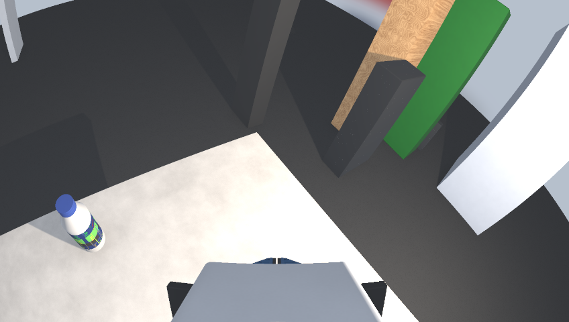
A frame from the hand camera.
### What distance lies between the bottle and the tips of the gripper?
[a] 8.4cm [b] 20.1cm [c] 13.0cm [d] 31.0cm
[d] 31.0cm

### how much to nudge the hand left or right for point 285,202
right by 1.8cm

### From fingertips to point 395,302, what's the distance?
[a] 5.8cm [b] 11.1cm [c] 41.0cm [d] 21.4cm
[c] 41.0cm

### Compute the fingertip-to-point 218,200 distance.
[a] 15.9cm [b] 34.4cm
[b] 34.4cm

